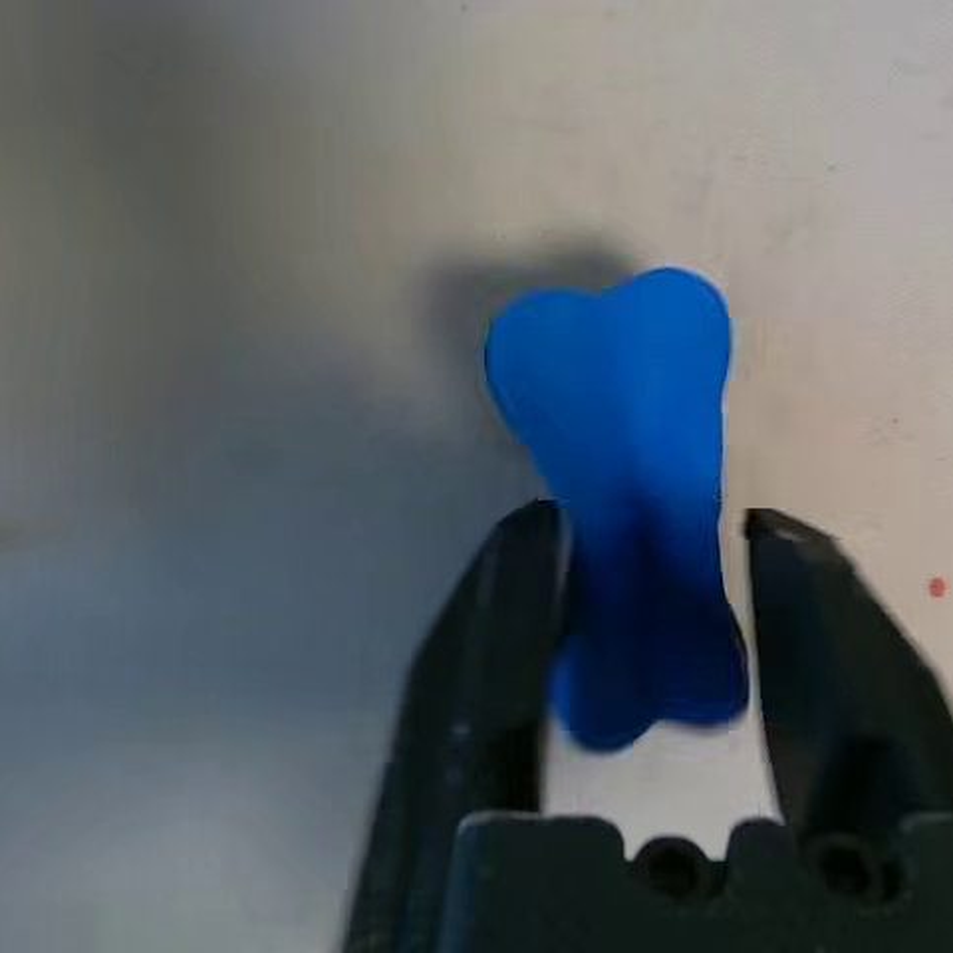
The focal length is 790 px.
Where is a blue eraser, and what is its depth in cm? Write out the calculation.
Pixel: (608, 382)
Edge pixels: (598, 295), (678, 720)
Apparent size = √((678 - 598)² + (720 - 295)²) = 432 px
Actual size ≈ 6.4 cm
Distance = focal length · actual size / apparent size = 790 · 6.4 / 432 = 11.7 cm
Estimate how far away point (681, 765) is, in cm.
15.3
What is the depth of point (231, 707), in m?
0.150
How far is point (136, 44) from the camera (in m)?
0.130
